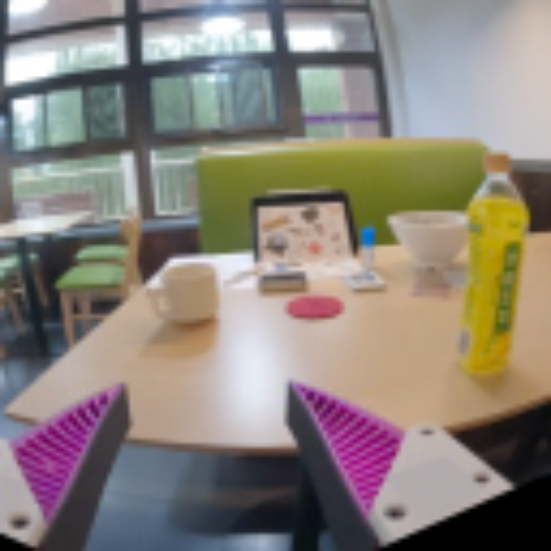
Estimate the camera's range to pixel column 174, row 144. Use feet. A rough figure will do. Number only.

10

Which of these is closer to the viewer: the round pale wooden table located at column 372, row 368 or the flat red coaster located at column 312, row 307?

round pale wooden table

Compare the depth of pixel column 58, row 350 and pixel column 325, row 195. Which is farther?

pixel column 58, row 350

ok so pixel column 131, row 385 and pixel column 32, row 286, which one is further away from the camera in this shot

pixel column 32, row 286

